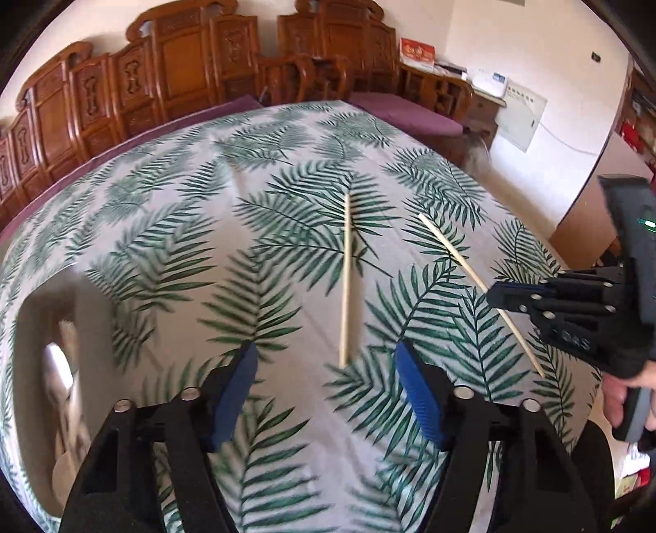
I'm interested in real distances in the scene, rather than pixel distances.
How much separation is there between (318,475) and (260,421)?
0.172 feet

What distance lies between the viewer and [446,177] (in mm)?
343

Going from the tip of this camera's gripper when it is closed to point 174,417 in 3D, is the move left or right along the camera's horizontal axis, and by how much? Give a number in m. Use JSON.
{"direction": "left", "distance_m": 0.049}

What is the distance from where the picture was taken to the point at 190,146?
36.3 cm

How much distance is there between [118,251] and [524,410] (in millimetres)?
357

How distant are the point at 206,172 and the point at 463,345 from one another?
37.3cm

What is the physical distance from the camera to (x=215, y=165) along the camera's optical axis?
320mm

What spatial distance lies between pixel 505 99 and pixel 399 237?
1.67m

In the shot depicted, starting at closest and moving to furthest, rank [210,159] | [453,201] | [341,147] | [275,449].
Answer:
[275,449] < [453,201] < [210,159] < [341,147]

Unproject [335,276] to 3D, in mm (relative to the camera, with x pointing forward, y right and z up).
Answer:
(214, 7, 2)

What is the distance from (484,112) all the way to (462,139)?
488 mm

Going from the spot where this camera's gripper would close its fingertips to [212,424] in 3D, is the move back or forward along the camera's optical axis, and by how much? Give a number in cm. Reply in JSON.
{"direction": "back", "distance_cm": 6.7}

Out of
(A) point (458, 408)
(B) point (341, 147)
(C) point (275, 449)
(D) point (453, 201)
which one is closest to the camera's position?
(A) point (458, 408)

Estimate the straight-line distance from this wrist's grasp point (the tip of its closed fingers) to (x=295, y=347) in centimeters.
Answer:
5.2

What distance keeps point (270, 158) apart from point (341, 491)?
15.28 inches

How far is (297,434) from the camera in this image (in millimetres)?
139

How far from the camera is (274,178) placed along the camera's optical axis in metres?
0.30

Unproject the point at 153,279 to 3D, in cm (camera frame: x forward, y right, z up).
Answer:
(19.9, -16.5, 0.0)

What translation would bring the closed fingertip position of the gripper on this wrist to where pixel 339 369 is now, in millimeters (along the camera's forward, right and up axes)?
(37, 8, -28)

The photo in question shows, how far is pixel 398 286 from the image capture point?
213mm

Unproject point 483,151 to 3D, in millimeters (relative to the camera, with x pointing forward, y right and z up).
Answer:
(1268, 1024, 838)

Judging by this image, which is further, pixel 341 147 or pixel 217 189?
pixel 341 147

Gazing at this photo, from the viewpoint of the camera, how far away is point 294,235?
9.46 inches

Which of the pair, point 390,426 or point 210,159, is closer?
point 390,426

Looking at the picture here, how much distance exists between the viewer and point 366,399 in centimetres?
15.5

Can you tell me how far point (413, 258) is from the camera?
0.768 feet
